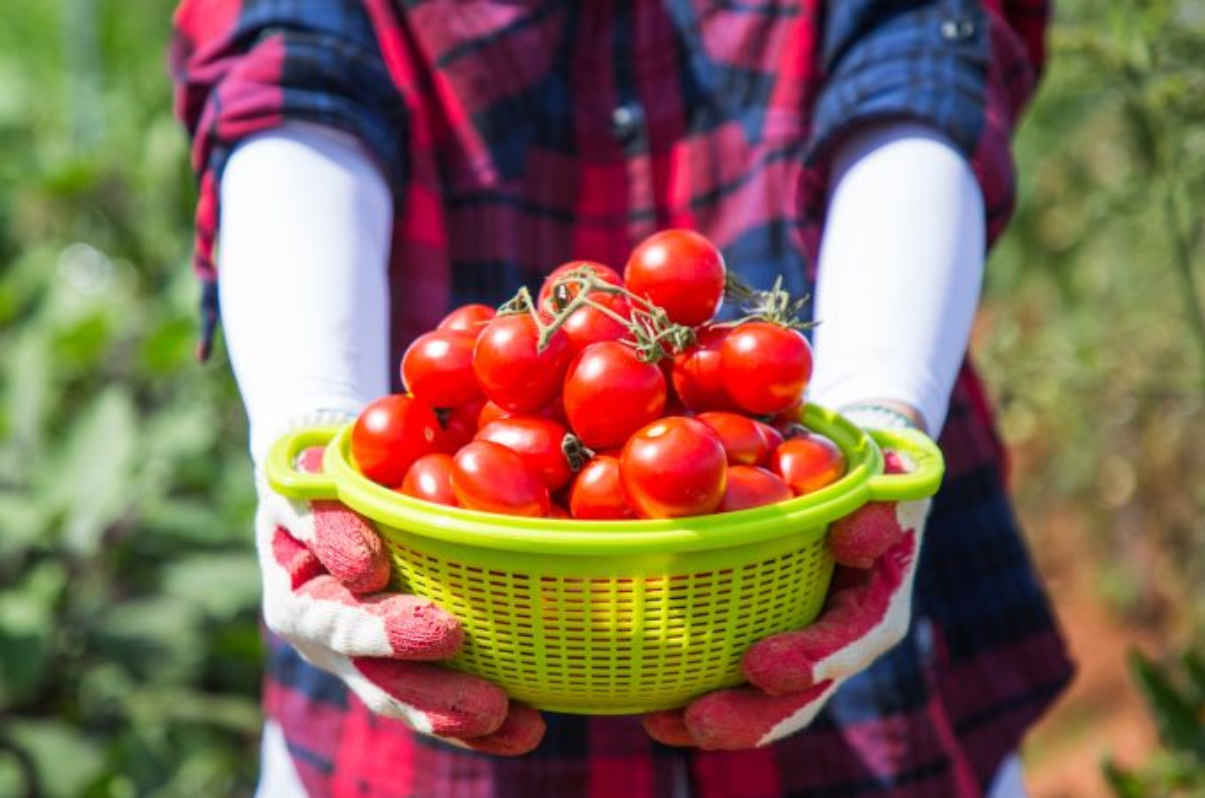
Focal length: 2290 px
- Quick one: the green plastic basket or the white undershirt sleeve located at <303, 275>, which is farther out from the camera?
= white undershirt sleeve
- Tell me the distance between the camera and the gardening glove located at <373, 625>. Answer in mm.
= 943
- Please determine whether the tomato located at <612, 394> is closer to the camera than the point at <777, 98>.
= Yes
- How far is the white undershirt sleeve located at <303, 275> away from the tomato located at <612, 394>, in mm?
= 197
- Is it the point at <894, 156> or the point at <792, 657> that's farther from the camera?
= point at <894, 156>
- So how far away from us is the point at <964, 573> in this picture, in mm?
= 1177
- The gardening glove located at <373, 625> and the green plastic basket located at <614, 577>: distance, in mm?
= 108
